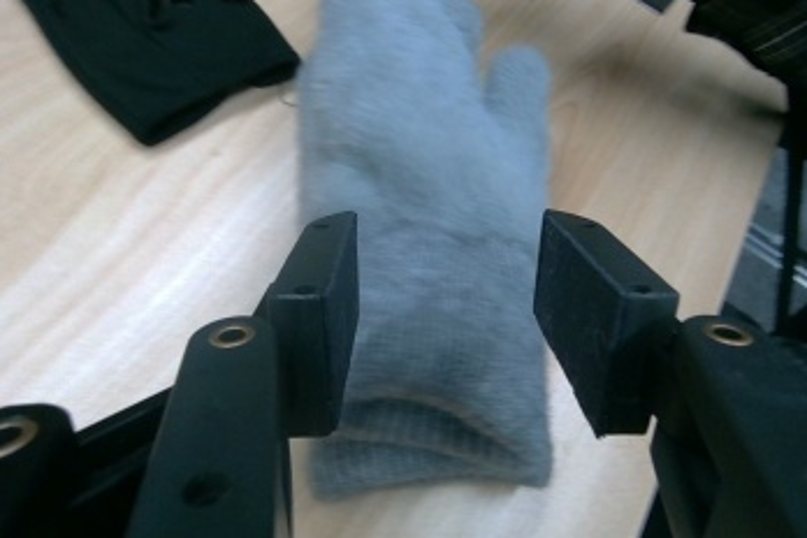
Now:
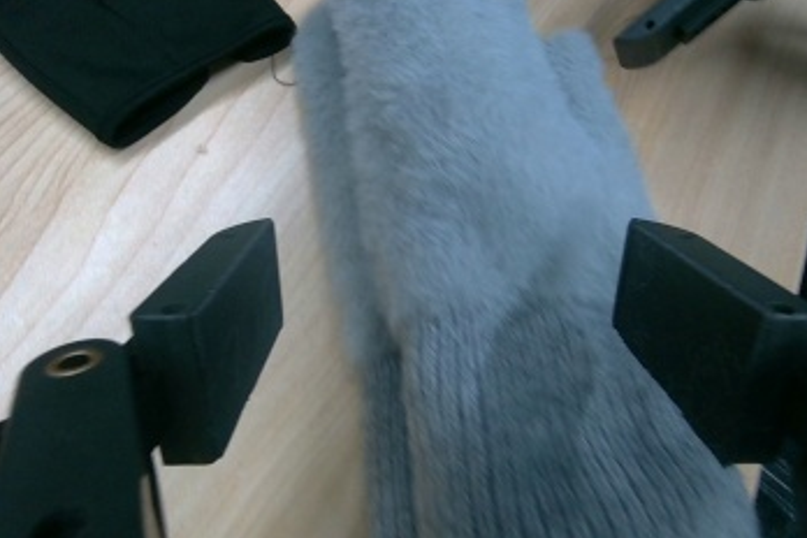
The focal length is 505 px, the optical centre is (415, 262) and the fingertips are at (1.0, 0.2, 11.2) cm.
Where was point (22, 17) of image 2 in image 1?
[87, 43]
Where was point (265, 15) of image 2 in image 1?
[277, 51]
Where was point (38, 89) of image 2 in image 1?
[93, 97]
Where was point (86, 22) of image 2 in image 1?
[136, 49]
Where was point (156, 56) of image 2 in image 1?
[187, 78]
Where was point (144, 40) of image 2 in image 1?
[179, 65]
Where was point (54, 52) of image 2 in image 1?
[109, 69]
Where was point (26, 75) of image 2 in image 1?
[86, 86]
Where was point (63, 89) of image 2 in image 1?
[113, 98]
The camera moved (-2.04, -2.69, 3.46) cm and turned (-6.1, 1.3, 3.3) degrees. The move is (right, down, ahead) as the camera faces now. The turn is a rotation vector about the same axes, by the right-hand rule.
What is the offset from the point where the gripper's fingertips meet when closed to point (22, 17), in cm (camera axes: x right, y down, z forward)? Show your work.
Same point in image 1: (87, 43)
Lens distortion: small
Without the rotation = (87, 43) rotated by (6.1, -1.3, -3.3) degrees = (38, -7)
Shift in y = -7 - 17 = -24 px
Pixels from centre = -7 - 262 = -269 px
Depth = (focal length · move down - pixels from centre · move ahead) / shift = (505 · (-2.69) - (-269) · 3.46) / (-24) = (-1358.45 - (-930.74)) / (-24) = -427.71 / (-24) = 17.8 cm
Right of the camera ≈ -14.0 cm
Down from the camera ≈ -8.8 cm
Offset = (right, down, depth) - fingertips = (-14.0, -8.8, 17.8) - (1.0, 0.2, 11.2) = (-15.0, -9.0, 6.6) cm
Between the fingers? no
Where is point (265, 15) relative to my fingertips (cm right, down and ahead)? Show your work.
Same point in image 1: (277, 51)
Lens distortion: small, but the point shifts too little to triangulate reliably
Depth ≈ 20.2 cm
Right of the camera = (x - centre x) · depth / focal length = (265 - 415) · 20.2 / 505 = -6.0 cm
Down from the camera = (y - centre y) · depth / focal length = (15 - 262) · 20.2 / 505 = -9.9 cm
Offset = (right, down, depth) - fingertips = (-6.0, -9.9, 20.2) - (1.0, 0.2, 11.2) = (-7.0, -10.1, 9.0) cm
Between the fingers? no
